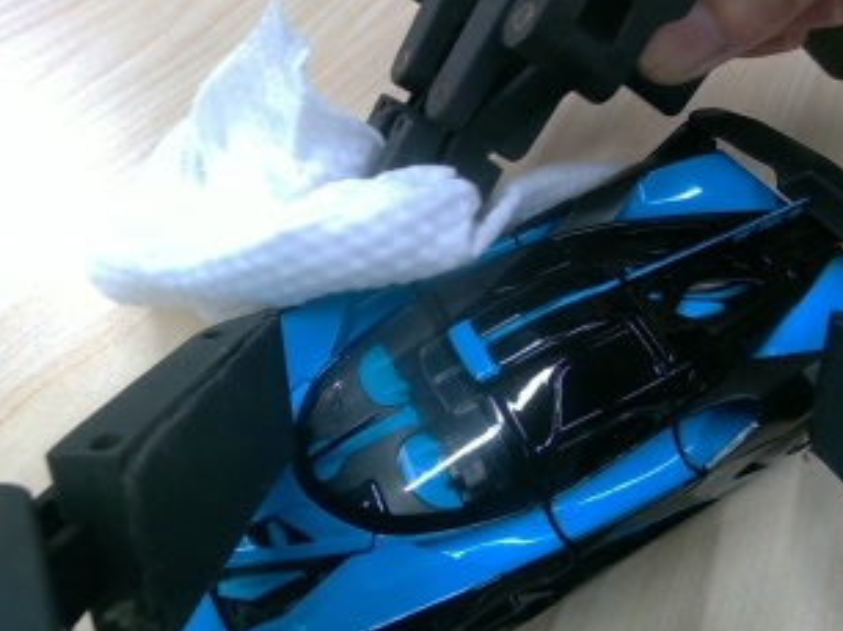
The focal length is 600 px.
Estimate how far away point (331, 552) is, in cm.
8.7
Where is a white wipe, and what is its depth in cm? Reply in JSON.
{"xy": [252, 227], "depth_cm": 10.7}
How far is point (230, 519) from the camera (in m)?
0.07
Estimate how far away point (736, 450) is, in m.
0.10
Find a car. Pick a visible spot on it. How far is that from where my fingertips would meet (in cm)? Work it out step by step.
Where the fingertips would meet: pixel (544, 343), depth ≈ 11.4 cm
Car: pixel (544, 395), depth ≈ 9.2 cm
Ahead = object depth − fingertip depth = 9.2 − 11.4 = -2.2 cm
Right of the fingertips ≈ -0.2 cm
Down from the fingertips ≈ 0.7 cm
Straight-line distance = √(ahead² + right² + down²) = √((-2.2)² + (-0.2)² + 0.7²) = 2.3 cm
